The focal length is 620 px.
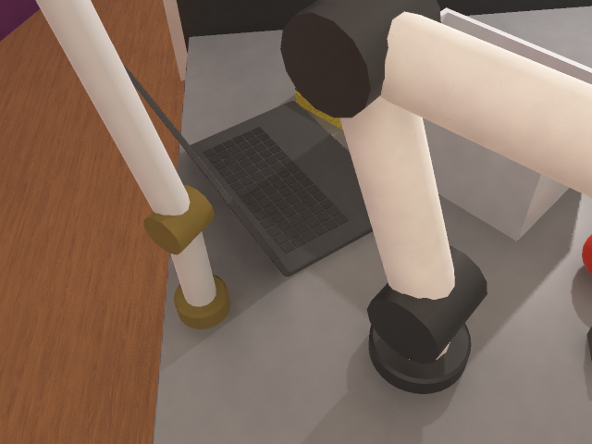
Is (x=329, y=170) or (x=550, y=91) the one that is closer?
(x=550, y=91)

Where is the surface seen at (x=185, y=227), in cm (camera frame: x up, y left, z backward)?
(-0.6, 12.2, -67.9)

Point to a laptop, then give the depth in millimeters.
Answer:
(282, 182), 978 millimeters

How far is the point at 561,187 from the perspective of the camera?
3.004 feet

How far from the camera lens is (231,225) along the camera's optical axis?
0.94 meters

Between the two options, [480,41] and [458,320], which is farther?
[458,320]

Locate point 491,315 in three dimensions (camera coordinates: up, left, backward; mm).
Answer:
(-124, -259, -816)

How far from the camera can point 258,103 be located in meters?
1.13

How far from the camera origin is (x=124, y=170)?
2.32 m

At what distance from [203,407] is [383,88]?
0.46 meters

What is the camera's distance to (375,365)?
2.513 ft

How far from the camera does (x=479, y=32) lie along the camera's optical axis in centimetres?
97.1

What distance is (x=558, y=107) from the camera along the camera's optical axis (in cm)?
43.3

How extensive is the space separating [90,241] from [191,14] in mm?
1092

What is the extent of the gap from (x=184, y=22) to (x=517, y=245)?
0.80 metres

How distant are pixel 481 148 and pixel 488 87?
1.338 feet

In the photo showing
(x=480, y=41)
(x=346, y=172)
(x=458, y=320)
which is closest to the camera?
(x=480, y=41)

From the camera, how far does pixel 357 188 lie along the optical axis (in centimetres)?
96.4
